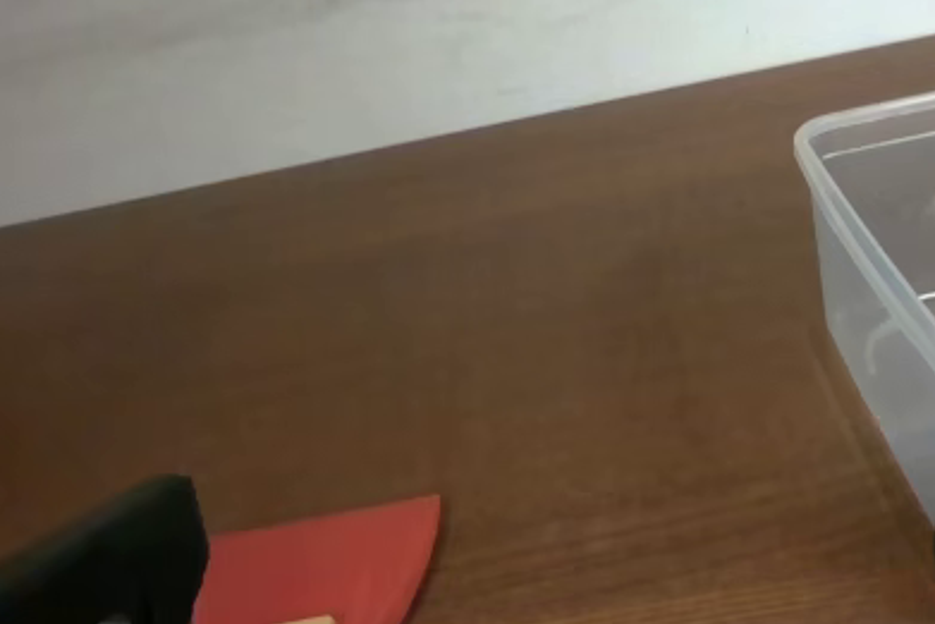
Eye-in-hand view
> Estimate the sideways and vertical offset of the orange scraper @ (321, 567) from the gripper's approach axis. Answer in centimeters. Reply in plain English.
Aligning the claw with the orange scraper @ (321, 567) in the gripper's frame takes 9.4cm left and 16.3cm down.
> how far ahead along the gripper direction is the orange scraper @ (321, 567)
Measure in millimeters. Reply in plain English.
The gripper's remaining advance to be level with the orange scraper @ (321, 567) is 131mm.
